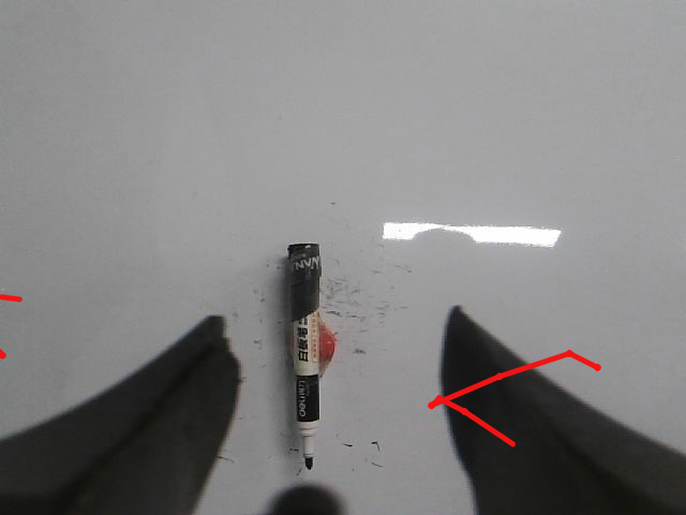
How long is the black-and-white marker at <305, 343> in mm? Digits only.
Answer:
139
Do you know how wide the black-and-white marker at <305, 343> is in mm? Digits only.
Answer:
16
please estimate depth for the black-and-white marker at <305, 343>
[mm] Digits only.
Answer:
324
